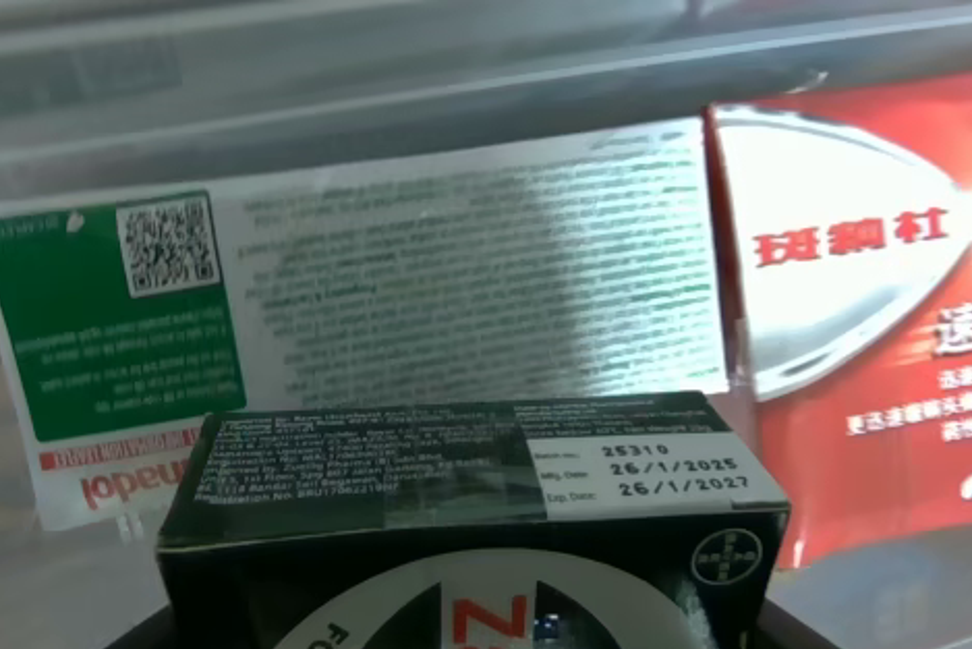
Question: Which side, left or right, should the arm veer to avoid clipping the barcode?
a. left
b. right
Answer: b.

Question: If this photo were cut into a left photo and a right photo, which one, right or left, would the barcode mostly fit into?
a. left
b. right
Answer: a.

